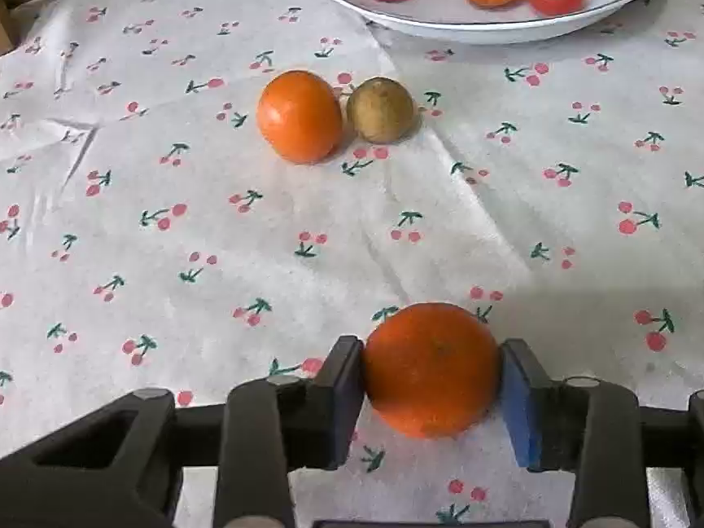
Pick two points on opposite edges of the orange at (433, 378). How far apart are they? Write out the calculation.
Physical span ~ 3.4 cm
Edges: (425, 303), (440, 438)
Apparent span = sqrt((440 - 425)**2 + (438 - 303)**2) = 136 px
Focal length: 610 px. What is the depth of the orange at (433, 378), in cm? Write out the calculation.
Distance = focal length * physical span / apparent span = 610 * 3.4 / 136 = 15.2 cm
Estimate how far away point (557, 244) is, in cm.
19.8
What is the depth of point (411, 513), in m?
0.146
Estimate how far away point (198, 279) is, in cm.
19.7
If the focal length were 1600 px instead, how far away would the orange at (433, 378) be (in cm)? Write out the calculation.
Distance = focal length * physical span / apparent span = 1600 * 3.4 / 136 = 40.0 cm
